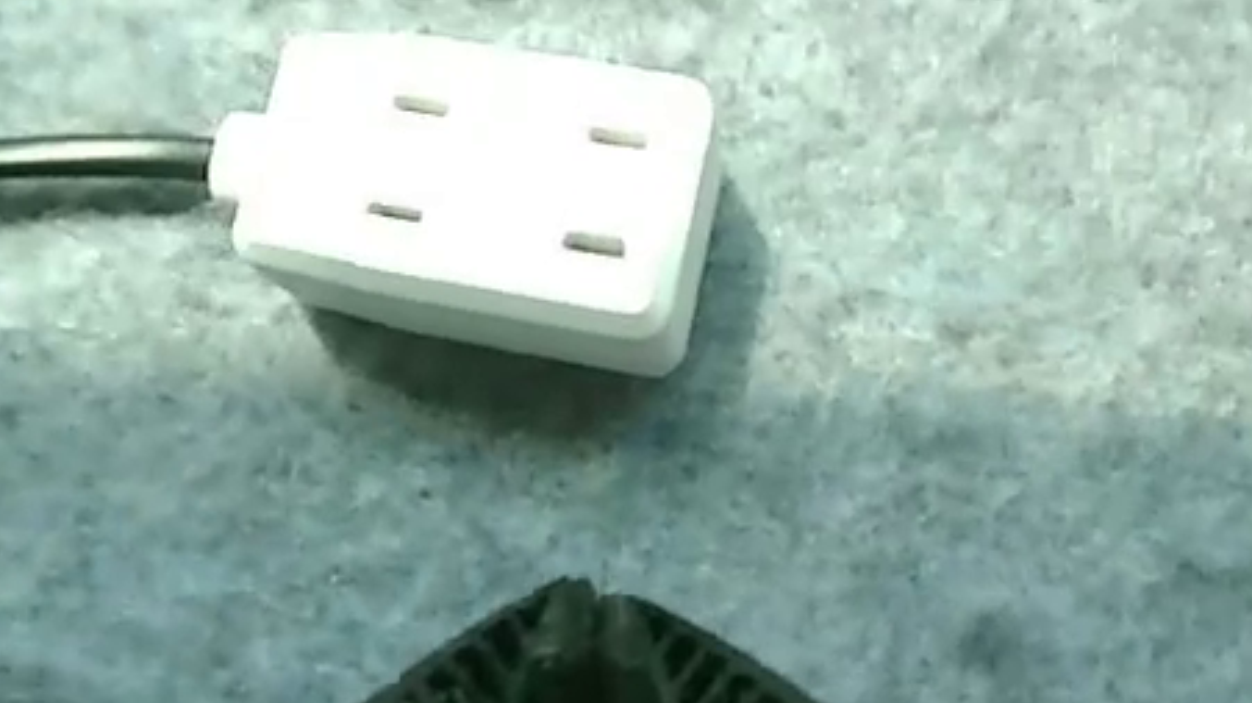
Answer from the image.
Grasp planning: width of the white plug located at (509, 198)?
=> Approximately 3.2 centimetres
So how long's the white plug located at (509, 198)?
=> Approximately 5.9 centimetres
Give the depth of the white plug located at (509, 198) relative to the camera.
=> Approximately 13.2 centimetres
